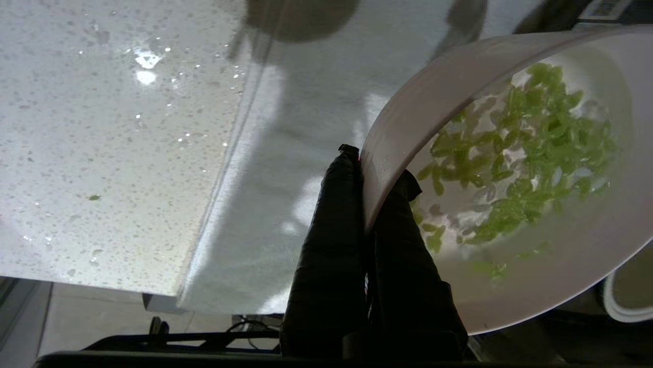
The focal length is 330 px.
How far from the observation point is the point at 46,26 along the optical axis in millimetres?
189

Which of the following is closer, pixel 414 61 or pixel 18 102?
pixel 18 102

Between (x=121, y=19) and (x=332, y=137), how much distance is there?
177mm

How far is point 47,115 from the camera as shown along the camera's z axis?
0.209 m

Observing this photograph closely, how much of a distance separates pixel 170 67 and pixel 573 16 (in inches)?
15.88

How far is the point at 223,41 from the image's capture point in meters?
0.232

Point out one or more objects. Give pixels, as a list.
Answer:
- bowl [438,92]

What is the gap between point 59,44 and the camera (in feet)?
0.641

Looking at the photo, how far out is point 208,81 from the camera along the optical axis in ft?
0.786

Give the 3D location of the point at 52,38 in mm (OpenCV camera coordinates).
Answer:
(-161, -88, 193)

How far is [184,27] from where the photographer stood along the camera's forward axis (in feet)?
0.716

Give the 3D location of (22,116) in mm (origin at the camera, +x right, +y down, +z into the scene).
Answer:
(-189, -45, 204)

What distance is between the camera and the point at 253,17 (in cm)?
23.2

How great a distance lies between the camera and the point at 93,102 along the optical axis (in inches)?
8.49

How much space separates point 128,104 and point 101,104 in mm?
16

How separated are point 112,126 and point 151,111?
2.7 cm

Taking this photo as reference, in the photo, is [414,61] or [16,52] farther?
[414,61]
